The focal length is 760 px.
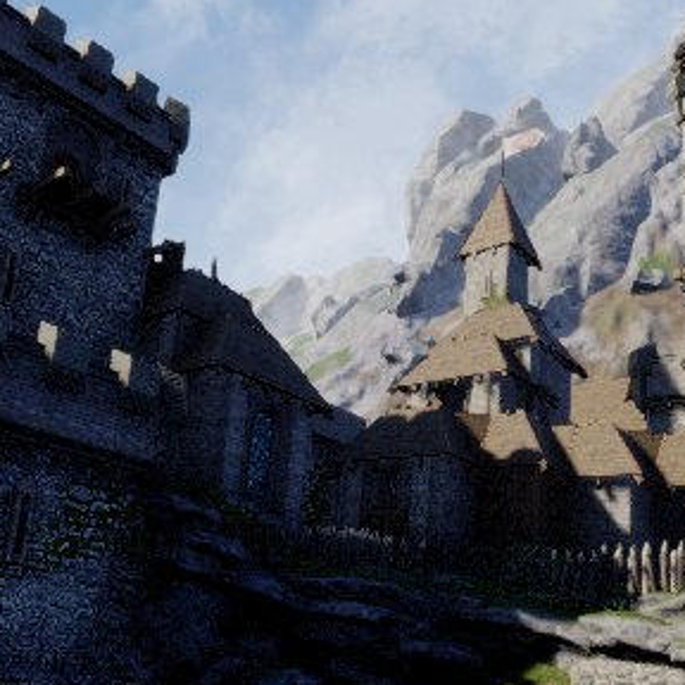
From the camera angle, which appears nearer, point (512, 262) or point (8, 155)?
point (8, 155)

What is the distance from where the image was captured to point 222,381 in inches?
1185

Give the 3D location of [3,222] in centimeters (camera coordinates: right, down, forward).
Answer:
(-1375, -483, 2972)

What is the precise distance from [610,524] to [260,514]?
17.1 m

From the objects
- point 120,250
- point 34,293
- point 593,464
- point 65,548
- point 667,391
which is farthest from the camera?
point 667,391

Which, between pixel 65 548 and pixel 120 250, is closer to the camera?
pixel 65 548

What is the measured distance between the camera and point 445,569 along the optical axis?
35.3 m

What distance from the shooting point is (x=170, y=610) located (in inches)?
993

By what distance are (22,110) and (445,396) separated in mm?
29354

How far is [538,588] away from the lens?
33937 mm

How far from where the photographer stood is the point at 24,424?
73.5 feet

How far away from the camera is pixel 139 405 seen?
84.5 ft

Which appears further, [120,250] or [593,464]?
[593,464]

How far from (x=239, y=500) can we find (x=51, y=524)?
27.4ft

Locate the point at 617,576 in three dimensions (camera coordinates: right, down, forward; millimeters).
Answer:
(10315, 9225, 30769)

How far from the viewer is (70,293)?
3162cm

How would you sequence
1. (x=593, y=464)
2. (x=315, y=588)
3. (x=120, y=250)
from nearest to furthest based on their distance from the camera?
(x=315, y=588)
(x=120, y=250)
(x=593, y=464)

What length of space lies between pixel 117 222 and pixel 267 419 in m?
11.5

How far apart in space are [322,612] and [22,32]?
86.3ft

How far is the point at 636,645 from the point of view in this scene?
2677 cm

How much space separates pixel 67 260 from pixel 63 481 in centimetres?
1187

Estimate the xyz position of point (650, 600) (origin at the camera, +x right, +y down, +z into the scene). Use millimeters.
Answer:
(10799, 9458, 28770)

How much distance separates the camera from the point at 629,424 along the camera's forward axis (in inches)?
2397
